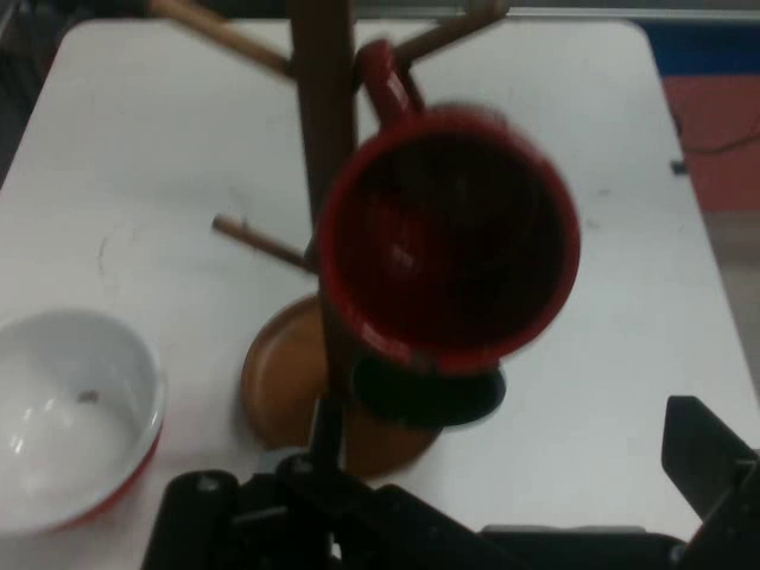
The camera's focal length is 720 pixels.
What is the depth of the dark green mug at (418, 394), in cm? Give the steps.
Real size ≈ 8.5 cm
Opposite edges: (353, 389), (501, 402)
Size in the image = sqrt((501 - 353)^2 + (402 - 389)^2) = 149 px
Distance from the camera = focal length * real size / size in the image = 720 * 8.5 / 149 = 41.1 cm
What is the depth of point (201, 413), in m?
0.512
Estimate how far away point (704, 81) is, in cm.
111.6
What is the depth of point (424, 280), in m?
0.361
